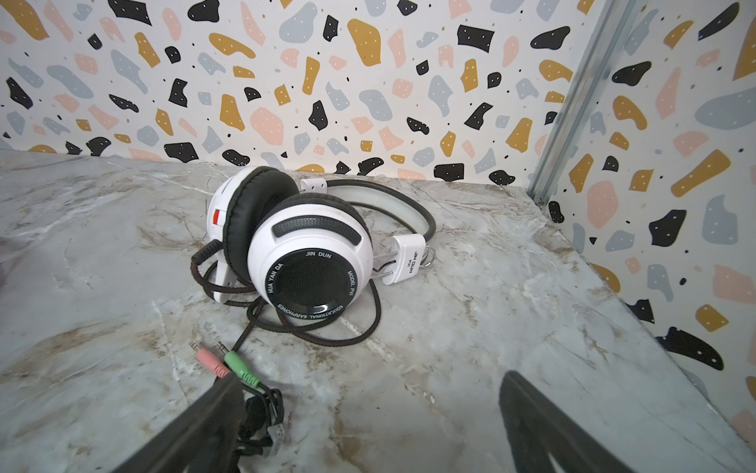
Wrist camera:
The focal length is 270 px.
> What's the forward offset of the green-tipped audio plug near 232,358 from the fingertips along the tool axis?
0.074 m
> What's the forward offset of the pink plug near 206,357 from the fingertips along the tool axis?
0.075 m
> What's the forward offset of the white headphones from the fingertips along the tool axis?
0.097 m
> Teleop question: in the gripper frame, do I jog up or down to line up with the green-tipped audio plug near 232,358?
down
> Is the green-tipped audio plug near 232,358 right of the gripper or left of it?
left
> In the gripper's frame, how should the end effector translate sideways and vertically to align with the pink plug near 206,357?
left 0.120 m, then down 0.075 m
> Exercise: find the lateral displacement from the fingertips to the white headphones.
left 0.050 m
